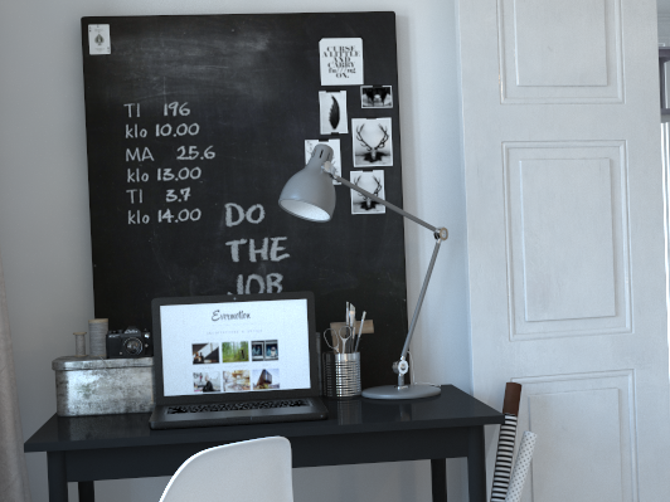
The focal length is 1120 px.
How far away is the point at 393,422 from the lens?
8.91 ft

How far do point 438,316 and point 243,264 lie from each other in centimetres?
64

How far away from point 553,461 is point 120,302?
1406 mm

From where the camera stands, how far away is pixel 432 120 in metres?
3.52

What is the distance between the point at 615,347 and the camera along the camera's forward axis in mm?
3469

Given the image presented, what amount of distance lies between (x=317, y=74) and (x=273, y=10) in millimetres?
249

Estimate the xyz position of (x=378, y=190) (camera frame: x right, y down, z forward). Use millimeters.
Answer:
(134, -186, 3439)

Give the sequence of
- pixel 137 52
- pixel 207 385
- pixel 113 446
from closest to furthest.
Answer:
pixel 113 446, pixel 207 385, pixel 137 52

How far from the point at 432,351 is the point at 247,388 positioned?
0.71m

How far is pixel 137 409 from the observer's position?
10.0 ft

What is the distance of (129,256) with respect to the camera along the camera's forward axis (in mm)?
3364

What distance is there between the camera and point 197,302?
3058mm

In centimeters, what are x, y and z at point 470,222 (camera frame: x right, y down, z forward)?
(41, -9, 335)

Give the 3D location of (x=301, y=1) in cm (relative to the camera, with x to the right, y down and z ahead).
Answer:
(-10, -77, 347)

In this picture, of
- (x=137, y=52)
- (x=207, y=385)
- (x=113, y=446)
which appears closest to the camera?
(x=113, y=446)

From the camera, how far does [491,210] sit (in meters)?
3.36

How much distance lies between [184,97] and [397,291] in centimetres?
88

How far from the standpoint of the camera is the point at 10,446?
3.06m

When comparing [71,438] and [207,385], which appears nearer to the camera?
[71,438]

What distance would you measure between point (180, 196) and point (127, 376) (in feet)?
2.00

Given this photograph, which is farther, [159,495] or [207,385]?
[159,495]

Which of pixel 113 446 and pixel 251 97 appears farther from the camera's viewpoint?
pixel 251 97

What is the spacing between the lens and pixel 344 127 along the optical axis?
11.2 ft
